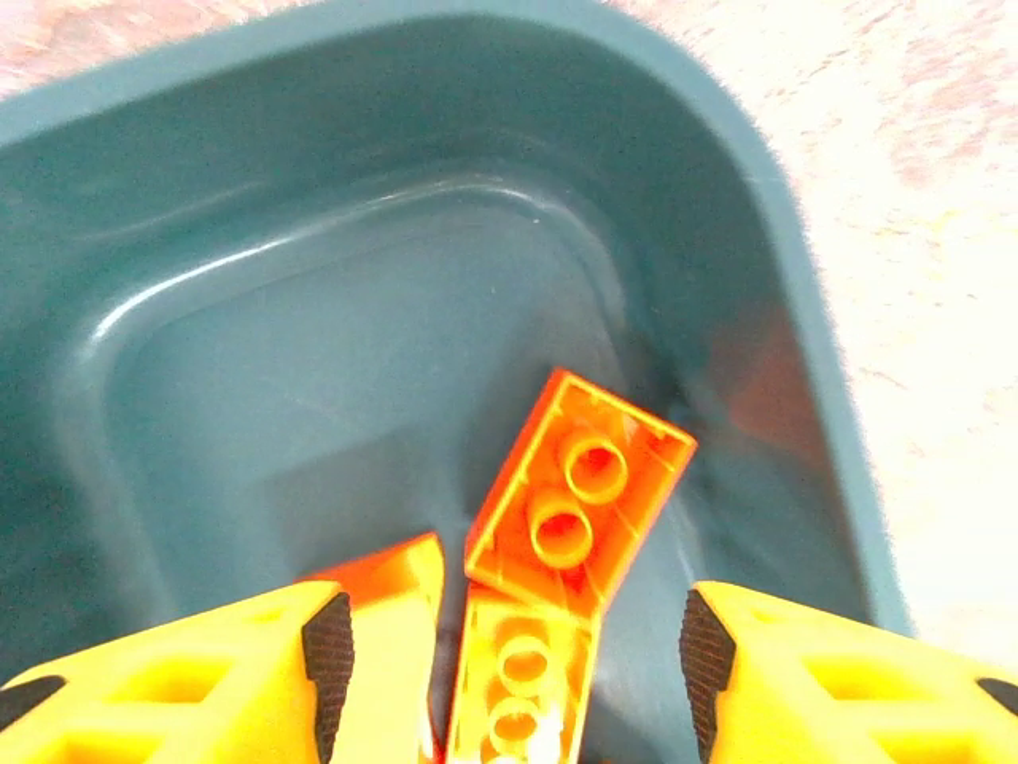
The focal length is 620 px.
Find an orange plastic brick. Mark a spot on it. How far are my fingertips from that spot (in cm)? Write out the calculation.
Where the fingertips would meet: pixel (517, 610), depth ≈ 9.3 cm
Orange plastic brick: pixel (592, 470), depth ≈ 13.9 cm
Forward = object depth - fingertip depth = 13.9 - 9.3 = 4.6 cm
Right of the fingertips ≈ 1.7 cm
Down from the fingertips ≈ -1.4 cm
Total distance = √(forward² + right² + down²) = √(4.6² + 1.7² + (-1.4)²) = 5.1 cm
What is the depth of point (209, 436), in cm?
14.8
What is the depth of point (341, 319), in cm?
14.6
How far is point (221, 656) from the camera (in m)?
0.07
